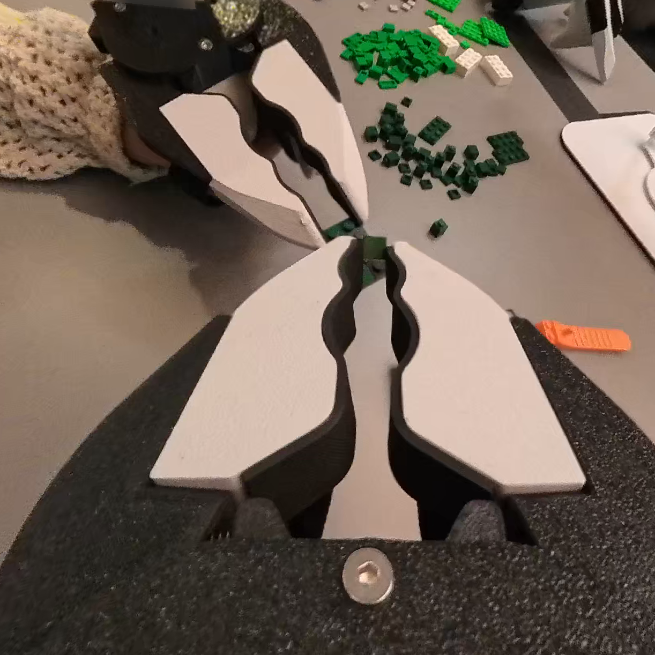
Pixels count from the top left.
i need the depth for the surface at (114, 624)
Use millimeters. 52
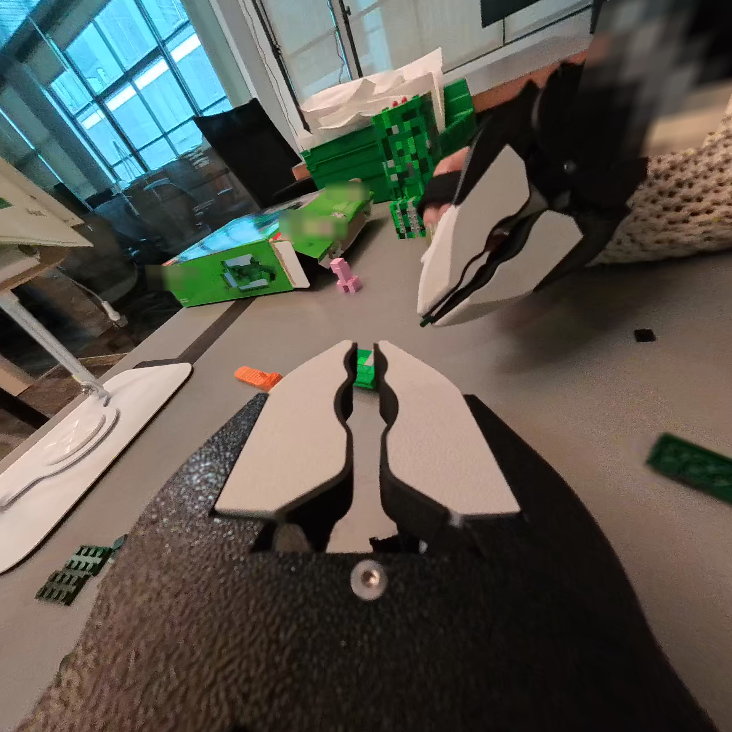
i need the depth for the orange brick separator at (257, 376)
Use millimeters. 293
